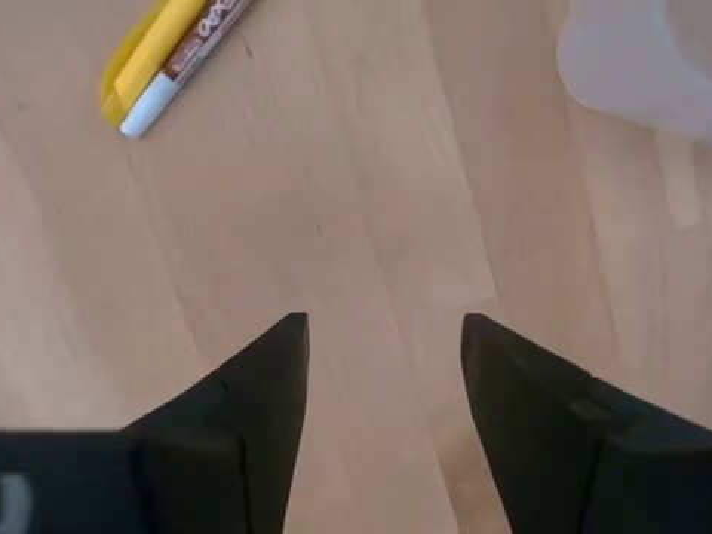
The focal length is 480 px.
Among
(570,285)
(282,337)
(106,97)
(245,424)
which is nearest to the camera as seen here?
(245,424)

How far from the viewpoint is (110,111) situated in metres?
0.197

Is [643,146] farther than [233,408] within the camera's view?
Yes

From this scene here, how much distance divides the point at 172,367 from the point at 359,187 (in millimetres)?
120

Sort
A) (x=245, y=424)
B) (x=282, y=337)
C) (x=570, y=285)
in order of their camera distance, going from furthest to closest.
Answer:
(x=570, y=285)
(x=282, y=337)
(x=245, y=424)

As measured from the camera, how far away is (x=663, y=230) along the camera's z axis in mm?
215

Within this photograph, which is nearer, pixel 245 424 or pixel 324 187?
pixel 245 424

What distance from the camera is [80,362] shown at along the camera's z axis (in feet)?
0.721

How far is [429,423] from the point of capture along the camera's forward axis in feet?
0.752

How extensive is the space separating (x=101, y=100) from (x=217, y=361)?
12.5 centimetres

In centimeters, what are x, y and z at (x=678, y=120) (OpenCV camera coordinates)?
(12.1, -5.5, 18.3)

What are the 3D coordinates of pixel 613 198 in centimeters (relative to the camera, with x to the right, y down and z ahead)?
(11.2, -3.0, 21.2)

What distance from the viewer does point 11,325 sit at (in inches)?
8.50

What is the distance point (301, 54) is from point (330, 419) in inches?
6.46

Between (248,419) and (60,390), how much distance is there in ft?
0.682

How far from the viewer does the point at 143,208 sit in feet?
0.682

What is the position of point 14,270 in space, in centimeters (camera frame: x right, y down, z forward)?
(-15.7, 0.2, 21.2)

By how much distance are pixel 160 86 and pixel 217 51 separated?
0.028 m

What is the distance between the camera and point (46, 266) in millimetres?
211

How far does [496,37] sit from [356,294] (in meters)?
0.123

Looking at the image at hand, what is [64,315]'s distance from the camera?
0.216 metres

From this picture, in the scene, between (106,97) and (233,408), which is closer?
(233,408)

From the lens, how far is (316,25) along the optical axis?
19.7 cm
